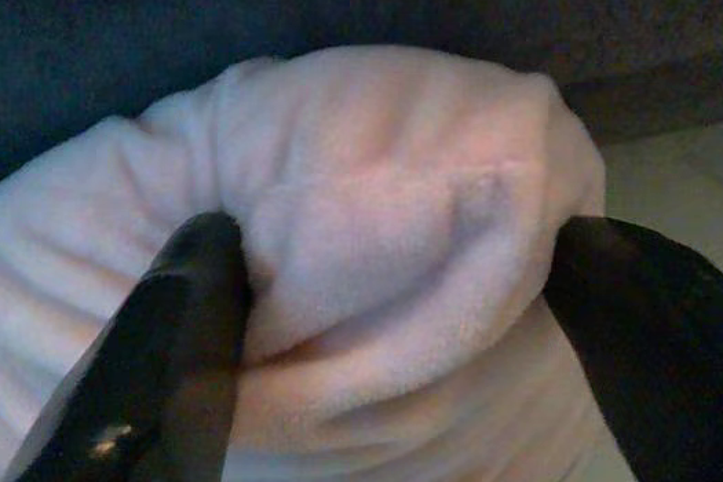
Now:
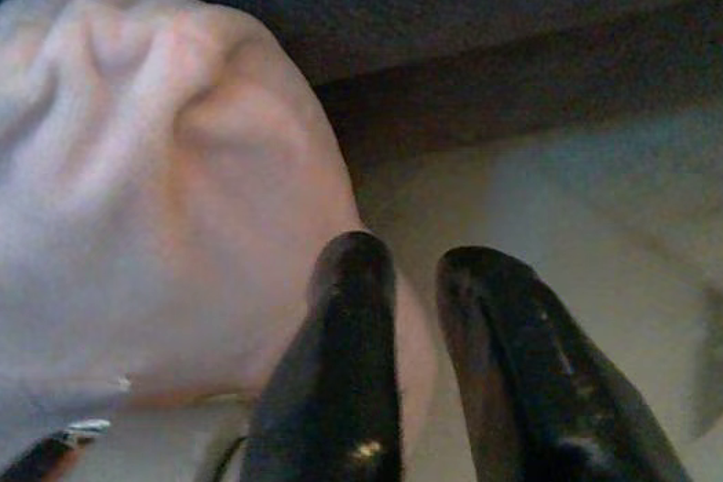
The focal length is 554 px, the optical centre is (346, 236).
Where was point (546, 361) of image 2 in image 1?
on the gripper
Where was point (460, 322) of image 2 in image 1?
on the gripper
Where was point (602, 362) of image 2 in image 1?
on the gripper
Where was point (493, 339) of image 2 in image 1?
on the gripper
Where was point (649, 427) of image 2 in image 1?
on the gripper
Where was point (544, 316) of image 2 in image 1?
on the gripper
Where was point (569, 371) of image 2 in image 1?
on the gripper
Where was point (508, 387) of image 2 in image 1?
on the gripper
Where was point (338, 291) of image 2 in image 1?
on the gripper
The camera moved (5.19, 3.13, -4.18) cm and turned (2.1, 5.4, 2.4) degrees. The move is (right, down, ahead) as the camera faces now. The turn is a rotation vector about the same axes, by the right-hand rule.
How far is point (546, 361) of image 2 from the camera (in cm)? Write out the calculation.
In image 1: it moves with the camera, so can't triangulate
Depth ≈ 6.4 cm
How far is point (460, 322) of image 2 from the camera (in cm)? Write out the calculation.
In image 1: it moves with the camera, so can't triangulate
Depth ≈ 8.7 cm
